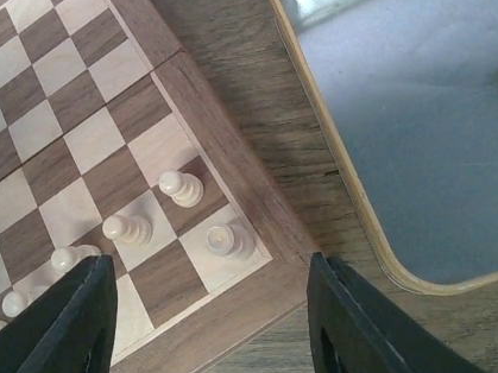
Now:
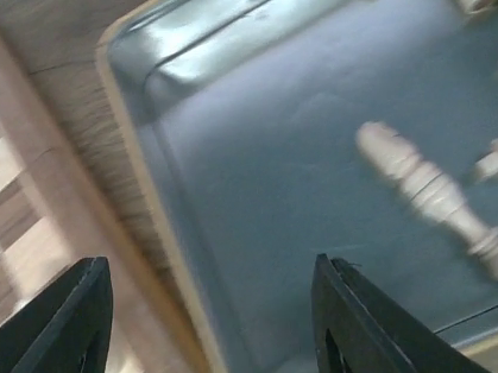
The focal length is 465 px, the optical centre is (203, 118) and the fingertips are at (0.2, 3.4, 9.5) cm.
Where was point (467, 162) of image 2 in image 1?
out of view
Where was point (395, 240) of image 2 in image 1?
out of view
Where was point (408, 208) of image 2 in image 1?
out of view
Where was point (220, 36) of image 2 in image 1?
out of view
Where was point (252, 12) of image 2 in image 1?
out of view
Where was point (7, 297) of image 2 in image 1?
[131, 184]
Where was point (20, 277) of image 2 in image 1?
[147, 165]
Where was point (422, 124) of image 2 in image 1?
out of view
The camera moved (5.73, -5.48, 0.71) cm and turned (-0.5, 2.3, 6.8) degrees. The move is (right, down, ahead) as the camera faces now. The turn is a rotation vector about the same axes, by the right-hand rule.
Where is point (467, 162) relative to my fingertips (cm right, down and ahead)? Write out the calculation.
Match in image 1: out of view, so can't triangulate
Estimated depth ≈ 20.8 cm
Right of the camera = (x - centre x) · depth / focal length = (467 - 203) · 20.8 / 465 = 11.8 cm
Down from the camera = (y - centre y) · depth / focal length = (162 - 118) · 20.8 / 465 = 2.0 cm
From the fingertips = (right, down, depth) - fingertips = (11.8, 2.0, 20.8) - (0.2, 3.4, 9.5) = (11.6, -1.4, 11.3) cm
Between the fingers? no
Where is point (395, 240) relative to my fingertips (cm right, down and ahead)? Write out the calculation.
Match in image 1: out of view, so can't triangulate
Estimated depth ≈ 20.8 cm
Right of the camera = (x - centre x) · depth / focal length = (395 - 203) · 20.8 / 465 = 8.6 cm
Down from the camera = (y - centre y) · depth / focal length = (240 - 118) · 20.8 / 465 = 5.5 cm
From the fingertips = (right, down, depth) - fingertips = (8.6, 5.5, 20.8) - (0.2, 3.4, 9.5) = (8.4, 2.1, 11.3) cm
Between the fingers? no
